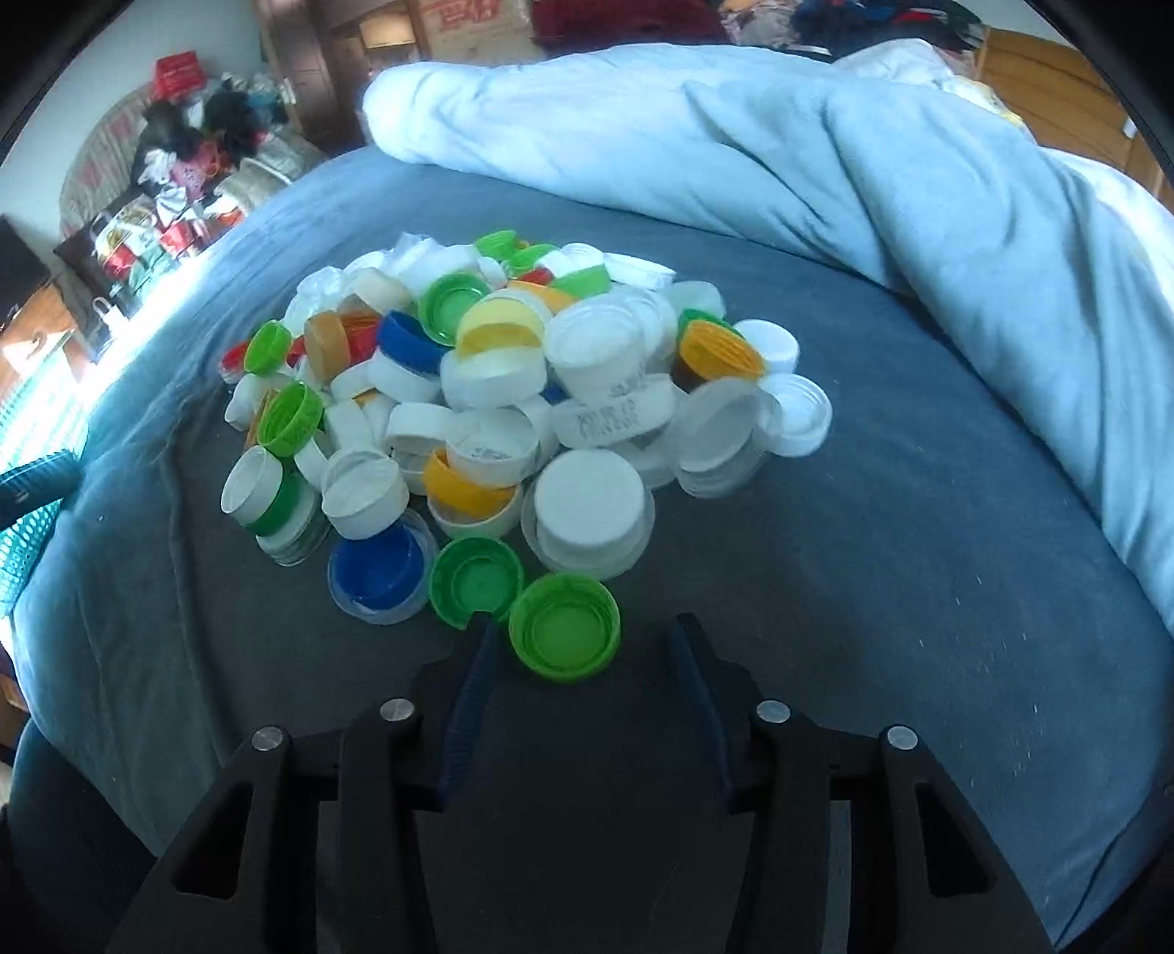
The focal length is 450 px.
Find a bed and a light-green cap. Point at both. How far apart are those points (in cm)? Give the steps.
Bed: at (918, 588), depth ≈ 11.1 cm
Light-green cap: at (566, 635), depth ≈ 11.5 cm
Offset in the image plane ≈ 11.1 cm
Depth offset = 11.5 - 11.1 = 0.4 cm
Straight-line distance = √(offset in the image plane² + depth offset²) = √(11.1² + 0.4²) = 11.1 cm
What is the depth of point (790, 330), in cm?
18.7
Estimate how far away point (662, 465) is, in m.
0.134
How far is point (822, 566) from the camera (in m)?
0.121
